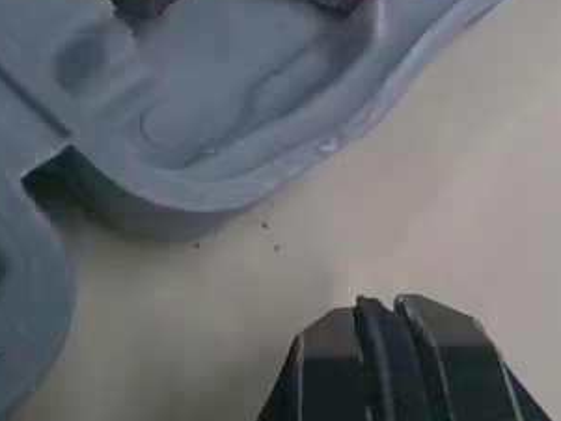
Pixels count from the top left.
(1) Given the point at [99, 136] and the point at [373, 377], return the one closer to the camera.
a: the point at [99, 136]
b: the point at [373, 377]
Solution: b
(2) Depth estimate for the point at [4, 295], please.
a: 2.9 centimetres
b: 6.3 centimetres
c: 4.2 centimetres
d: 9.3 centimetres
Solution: d
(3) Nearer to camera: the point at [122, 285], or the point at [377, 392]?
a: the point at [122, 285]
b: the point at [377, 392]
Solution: b
